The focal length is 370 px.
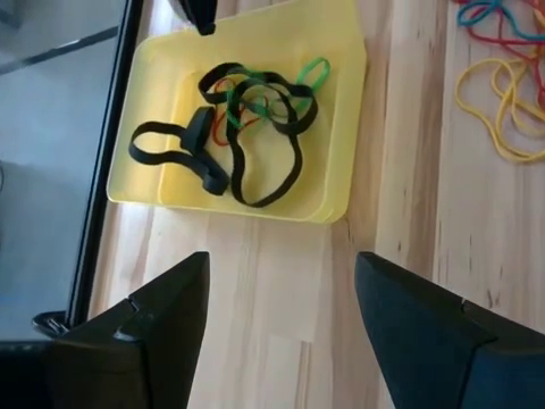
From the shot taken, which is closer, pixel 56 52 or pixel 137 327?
pixel 137 327

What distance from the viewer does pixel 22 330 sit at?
2.110m

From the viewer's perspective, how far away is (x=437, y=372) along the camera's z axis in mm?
69

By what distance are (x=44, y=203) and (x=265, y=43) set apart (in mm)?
2338

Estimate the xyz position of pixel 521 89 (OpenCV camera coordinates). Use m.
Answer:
(0.179, -0.083, 0.269)

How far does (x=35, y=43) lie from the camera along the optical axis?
2708mm

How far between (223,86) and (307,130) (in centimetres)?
12.6

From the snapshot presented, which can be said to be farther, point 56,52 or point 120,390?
point 56,52

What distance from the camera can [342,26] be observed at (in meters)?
0.329

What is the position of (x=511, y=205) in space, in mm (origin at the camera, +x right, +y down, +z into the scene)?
(165, 0, 259)

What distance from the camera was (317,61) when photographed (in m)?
0.344

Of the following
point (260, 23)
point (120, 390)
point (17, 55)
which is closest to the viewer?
point (120, 390)

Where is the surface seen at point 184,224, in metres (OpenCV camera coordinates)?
(-0.099, 0.022, 0.410)

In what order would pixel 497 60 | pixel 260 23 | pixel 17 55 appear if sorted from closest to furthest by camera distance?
pixel 497 60
pixel 260 23
pixel 17 55

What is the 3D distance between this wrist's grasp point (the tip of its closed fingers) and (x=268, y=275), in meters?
0.240

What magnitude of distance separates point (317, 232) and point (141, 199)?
8.54 inches

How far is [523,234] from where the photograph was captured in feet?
0.827

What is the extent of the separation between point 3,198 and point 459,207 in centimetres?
303.4

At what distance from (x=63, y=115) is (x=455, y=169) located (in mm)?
2590

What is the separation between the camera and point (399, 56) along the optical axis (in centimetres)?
32.1

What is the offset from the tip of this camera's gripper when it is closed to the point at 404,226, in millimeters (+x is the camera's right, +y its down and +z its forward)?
(98, -3, 182)

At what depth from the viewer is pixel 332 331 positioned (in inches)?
12.00

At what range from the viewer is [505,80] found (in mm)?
276

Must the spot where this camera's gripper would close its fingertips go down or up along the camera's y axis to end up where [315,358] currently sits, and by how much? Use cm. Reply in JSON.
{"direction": "down", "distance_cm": 10.9}

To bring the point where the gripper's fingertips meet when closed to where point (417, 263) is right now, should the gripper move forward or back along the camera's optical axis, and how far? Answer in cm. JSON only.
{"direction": "forward", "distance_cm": 17.3}

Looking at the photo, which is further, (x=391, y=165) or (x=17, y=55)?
(x=17, y=55)
